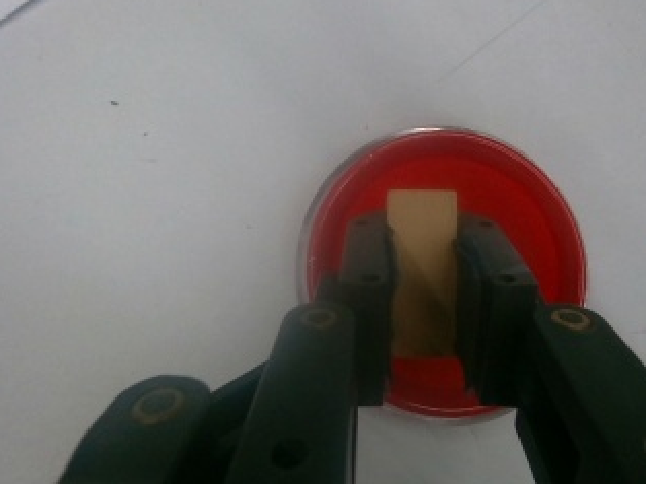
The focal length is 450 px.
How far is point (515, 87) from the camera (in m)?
0.143
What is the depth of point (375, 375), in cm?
7.9
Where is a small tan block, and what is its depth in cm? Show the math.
Position in the image: (420, 209)
Opposite edges: (421, 190), (421, 357)
Size in the image = 357 - 190 = 167 px
True size: about 3.6 cm
Distance = focal length * true size / size in the image = 450 * 3.6 / 167 = 9.7 cm
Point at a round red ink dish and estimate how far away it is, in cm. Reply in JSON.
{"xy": [533, 211], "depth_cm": 12.7}
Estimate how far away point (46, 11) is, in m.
0.127
